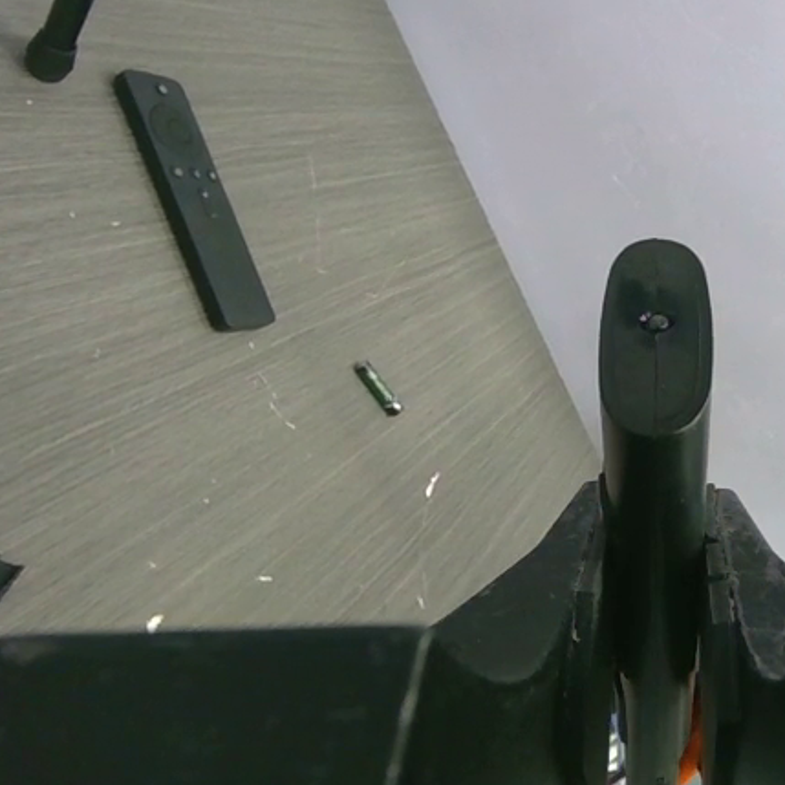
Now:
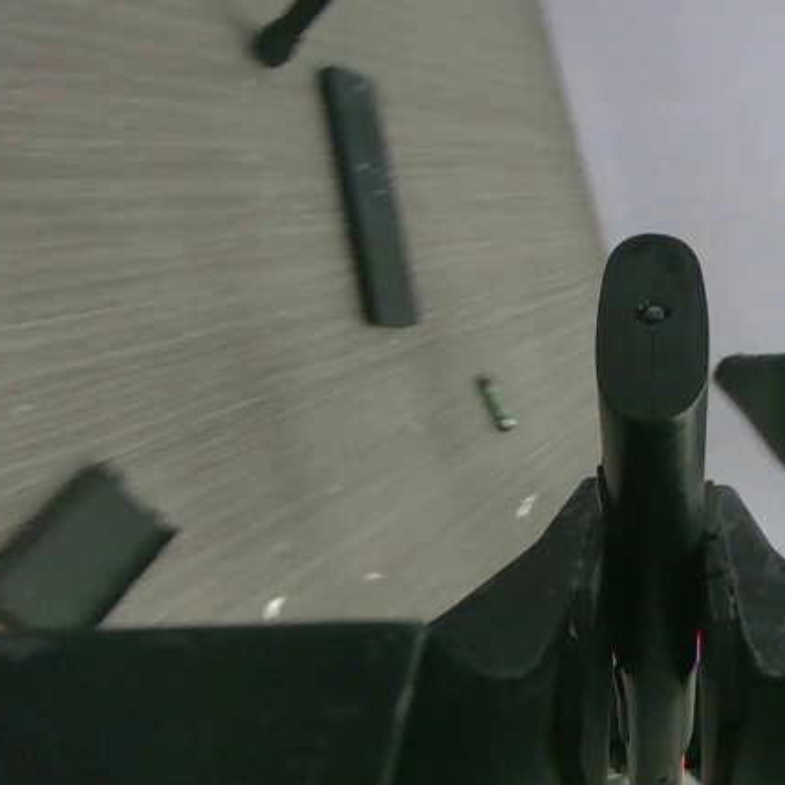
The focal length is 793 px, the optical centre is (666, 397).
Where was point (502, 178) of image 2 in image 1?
[352, 162]
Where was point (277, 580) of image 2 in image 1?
[152, 599]
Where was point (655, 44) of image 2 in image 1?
[497, 1]
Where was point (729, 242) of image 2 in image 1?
[607, 191]
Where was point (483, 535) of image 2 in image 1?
[385, 521]
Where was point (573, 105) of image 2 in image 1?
[426, 76]
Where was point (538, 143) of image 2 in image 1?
[390, 121]
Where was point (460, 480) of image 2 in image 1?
[350, 471]
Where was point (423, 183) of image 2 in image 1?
[259, 180]
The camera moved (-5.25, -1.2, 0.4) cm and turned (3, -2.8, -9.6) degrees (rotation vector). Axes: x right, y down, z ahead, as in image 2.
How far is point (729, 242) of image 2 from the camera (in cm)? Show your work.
Match in image 1: (607, 191)
Lens distortion: small
Corrected for the turn = (607, 191) rotated by (-3, 2.8, 9.6) degrees = (677, 231)
Shift in x = 677 − 729 = -52 px
Pixels from centre = 677 − 666 = 11 px
Depth = (focal length × move right − pixels from centre × move ahead) ÷ shift = (793 × (-5.25) − 11 × 0.4) ÷ (-52) = (-4163.25 − 4.4) ÷ (-52) = -4167.65 ÷ (-52) = 80.1 cm
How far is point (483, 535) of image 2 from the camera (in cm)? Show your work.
Match in image 1: (385, 521)
Lens distortion: small
Corrected for the turn = (385, 521) rotated by (-3, 2.8, 9.6) degrees = (406, 516)
Shift in x = 406 − 483 = -77 px
Pixels from centre = 406 − 666 = -260 px
Depth = (focal length × move right − pixels from centre × move ahead) ÷ shift = (793 × (-5.25) − (-260) × 0.4) ÷ (-77) = (-4163.25 − (-104)) ÷ (-77) = -4059.25 ÷ (-77) = 52.7 cm
